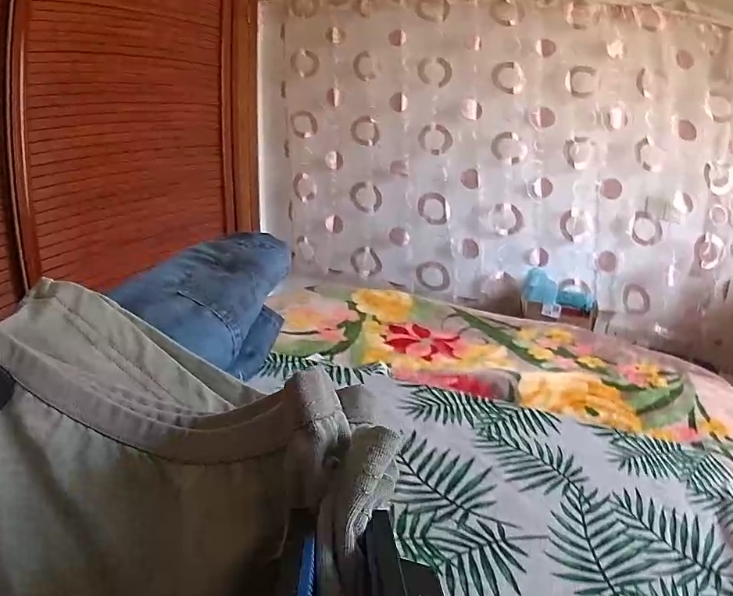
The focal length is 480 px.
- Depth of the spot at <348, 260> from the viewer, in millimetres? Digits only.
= 2398
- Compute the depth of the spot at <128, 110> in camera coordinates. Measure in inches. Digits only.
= 40.0
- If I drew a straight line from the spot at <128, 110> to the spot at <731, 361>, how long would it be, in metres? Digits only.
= 2.392
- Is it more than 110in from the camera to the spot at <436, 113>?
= no
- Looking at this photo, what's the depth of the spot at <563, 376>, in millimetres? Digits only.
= 1126
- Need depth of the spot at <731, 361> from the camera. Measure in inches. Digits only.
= 67.6
